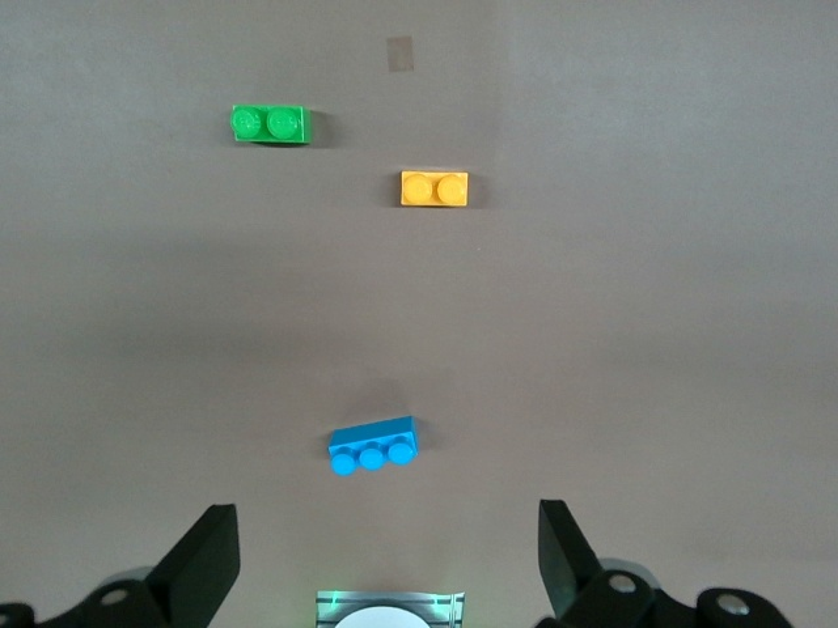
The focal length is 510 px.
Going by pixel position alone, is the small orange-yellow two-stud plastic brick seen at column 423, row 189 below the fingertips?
No.
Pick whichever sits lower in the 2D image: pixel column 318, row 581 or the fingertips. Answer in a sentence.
In the 2D image, pixel column 318, row 581 appears lower than the fingertips.
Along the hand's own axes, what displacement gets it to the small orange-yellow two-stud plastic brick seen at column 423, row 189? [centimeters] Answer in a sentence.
The TCP reaches the small orange-yellow two-stud plastic brick seen at column 423, row 189 after a tool-frame translation of 1.0 cm right, 15.6 cm up and 31.9 cm forward.
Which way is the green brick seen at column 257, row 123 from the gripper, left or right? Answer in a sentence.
Measured against the claw, the green brick seen at column 257, row 123 lies left.
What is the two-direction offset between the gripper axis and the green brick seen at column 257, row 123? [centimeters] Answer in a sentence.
To line the gripper up with the green brick seen at column 257, row 123 in its own frame, it should move 13.6 cm left and 21.0 cm up.
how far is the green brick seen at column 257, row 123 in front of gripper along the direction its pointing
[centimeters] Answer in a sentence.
Counting only the direction the gripper points, the green brick seen at column 257, row 123 is ahead of the jaw tips by 30.0 cm.
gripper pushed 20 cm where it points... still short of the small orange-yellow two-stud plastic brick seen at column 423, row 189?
Yes
